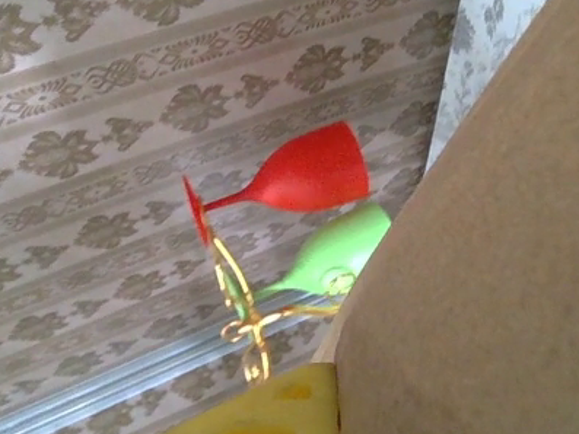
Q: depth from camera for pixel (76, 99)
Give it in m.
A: 0.513
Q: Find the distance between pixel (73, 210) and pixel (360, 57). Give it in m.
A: 0.349
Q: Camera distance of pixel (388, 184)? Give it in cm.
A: 84.6
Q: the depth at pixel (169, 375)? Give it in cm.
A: 96.3
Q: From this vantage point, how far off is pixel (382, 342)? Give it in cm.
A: 7.6
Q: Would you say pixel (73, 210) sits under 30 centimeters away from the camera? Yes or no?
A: no
